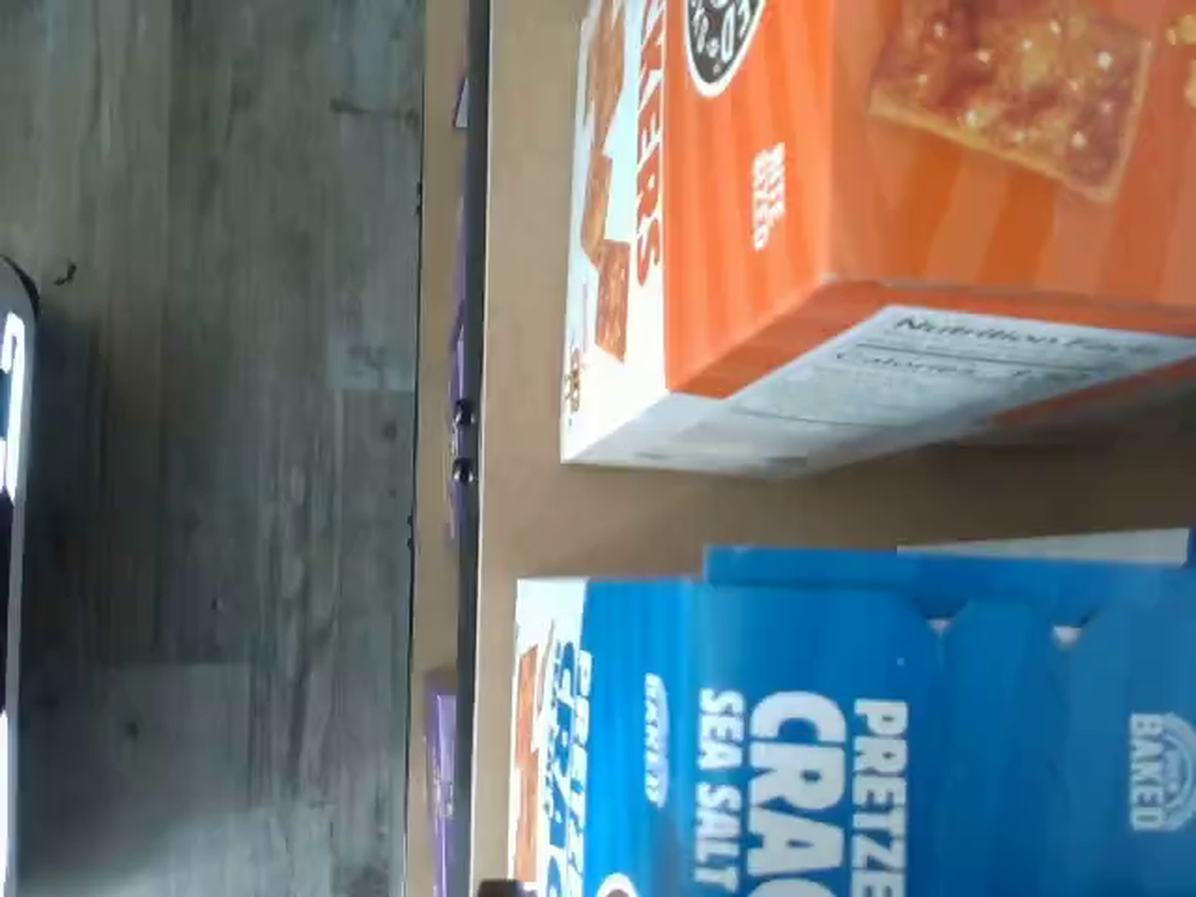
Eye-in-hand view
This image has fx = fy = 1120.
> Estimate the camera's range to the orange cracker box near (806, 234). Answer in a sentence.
The scene depth at the orange cracker box near (806, 234) is 0.141 metres.
